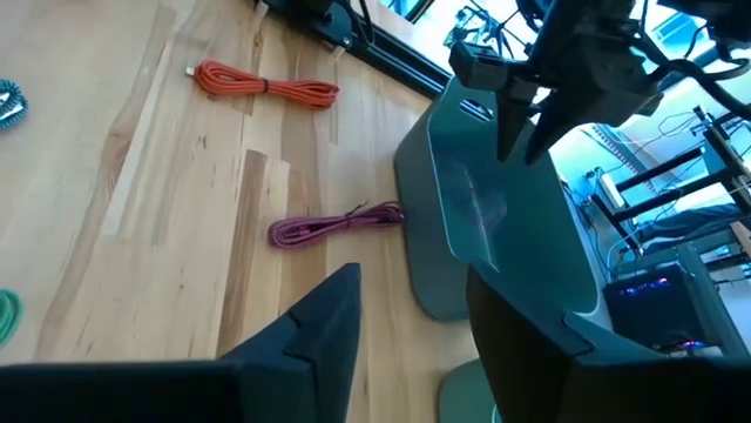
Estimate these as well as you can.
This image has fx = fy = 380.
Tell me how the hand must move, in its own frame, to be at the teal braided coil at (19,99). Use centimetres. left by 24.8 cm, up by 3.8 cm, forward by 15.8 cm
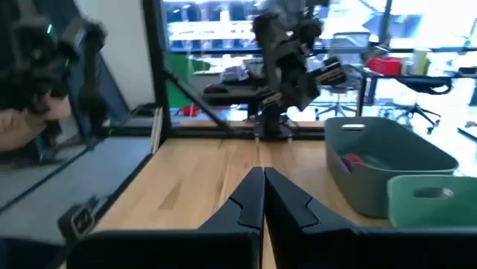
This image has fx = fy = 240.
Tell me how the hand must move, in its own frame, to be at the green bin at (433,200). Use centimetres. right by 30.1 cm, down by 18.4 cm, forward by 23.4 cm
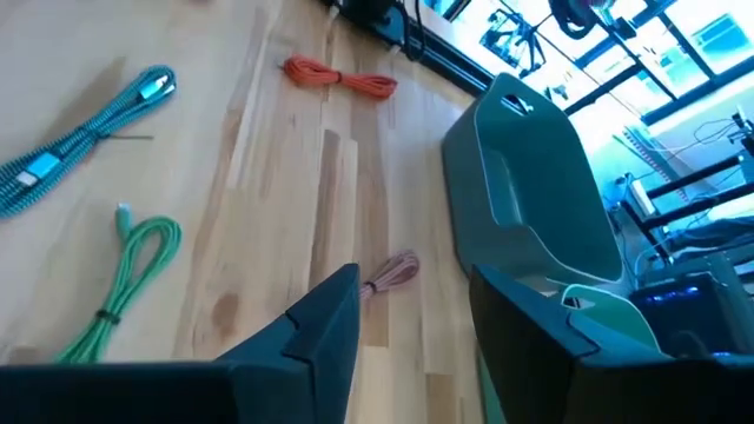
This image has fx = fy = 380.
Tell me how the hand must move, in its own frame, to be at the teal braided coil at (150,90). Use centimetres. left by 20.2 cm, up by 4.1 cm, forward by 22.7 cm
